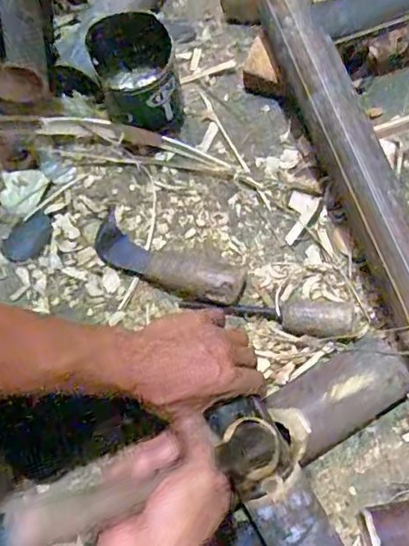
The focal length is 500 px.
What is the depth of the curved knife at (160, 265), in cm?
61.2
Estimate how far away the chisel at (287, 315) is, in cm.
60.5
